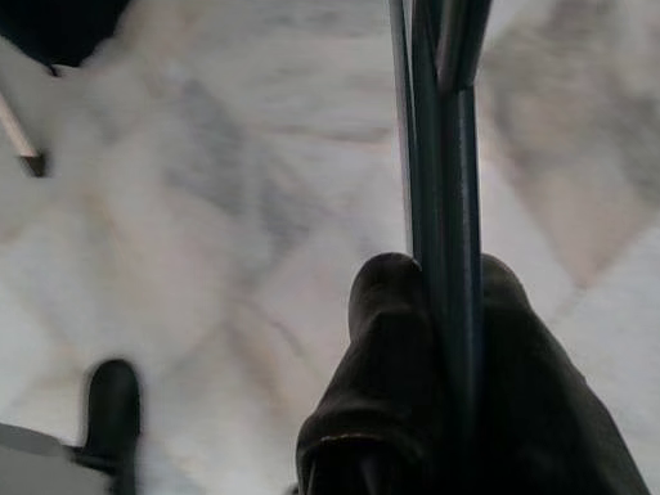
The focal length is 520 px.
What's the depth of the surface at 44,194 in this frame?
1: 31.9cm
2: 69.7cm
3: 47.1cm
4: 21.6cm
2
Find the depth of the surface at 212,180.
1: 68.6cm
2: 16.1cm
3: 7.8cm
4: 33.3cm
1
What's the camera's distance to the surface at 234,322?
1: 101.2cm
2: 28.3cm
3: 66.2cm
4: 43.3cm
3
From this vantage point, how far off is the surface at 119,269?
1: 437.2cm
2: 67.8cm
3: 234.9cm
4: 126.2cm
2
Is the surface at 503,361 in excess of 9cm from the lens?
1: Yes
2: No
2
